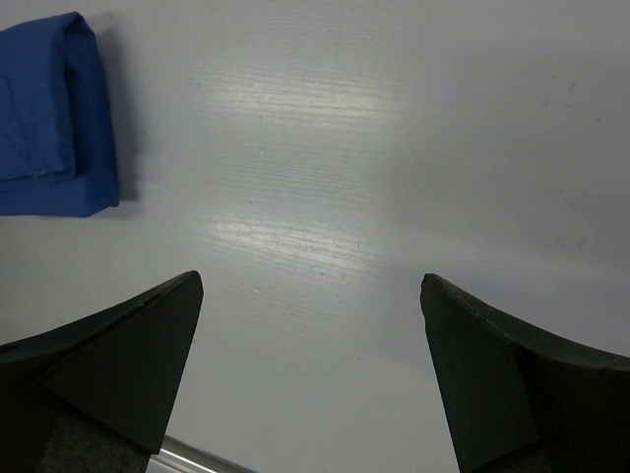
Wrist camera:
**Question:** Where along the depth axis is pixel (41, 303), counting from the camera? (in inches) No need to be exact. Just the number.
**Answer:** 16

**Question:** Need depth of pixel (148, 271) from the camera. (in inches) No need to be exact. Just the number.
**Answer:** 13

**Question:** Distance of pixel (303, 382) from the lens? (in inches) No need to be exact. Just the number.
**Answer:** 12

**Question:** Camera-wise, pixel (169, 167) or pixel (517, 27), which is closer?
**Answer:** pixel (517, 27)

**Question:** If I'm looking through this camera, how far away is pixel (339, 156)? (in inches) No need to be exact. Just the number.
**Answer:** 10

